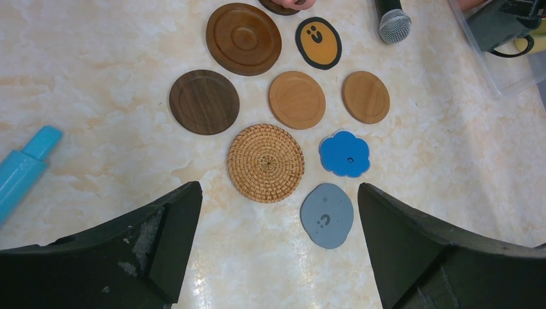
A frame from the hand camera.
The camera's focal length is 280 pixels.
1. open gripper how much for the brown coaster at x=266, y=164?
106 mm
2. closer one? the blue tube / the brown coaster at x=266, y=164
The blue tube
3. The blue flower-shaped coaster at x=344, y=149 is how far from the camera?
424 mm
